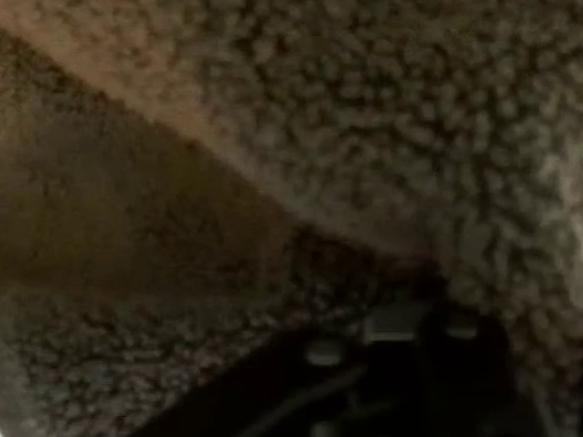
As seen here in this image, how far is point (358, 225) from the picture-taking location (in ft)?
0.435

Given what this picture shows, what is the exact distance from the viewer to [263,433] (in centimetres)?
10.6

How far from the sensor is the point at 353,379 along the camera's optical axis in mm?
117

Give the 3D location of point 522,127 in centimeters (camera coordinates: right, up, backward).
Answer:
(2.9, 1.2, -12.2)

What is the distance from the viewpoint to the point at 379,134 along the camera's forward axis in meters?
0.125

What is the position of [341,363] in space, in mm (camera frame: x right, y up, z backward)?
(6, -17, -118)

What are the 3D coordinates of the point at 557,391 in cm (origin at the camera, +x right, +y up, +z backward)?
(3.6, -2.3, -13.1)

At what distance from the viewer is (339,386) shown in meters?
0.115

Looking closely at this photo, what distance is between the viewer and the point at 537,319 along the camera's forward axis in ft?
0.420

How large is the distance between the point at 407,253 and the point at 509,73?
2.9cm

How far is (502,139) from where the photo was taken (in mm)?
122

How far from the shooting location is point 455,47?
0.121m

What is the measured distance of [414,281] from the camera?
14.1cm
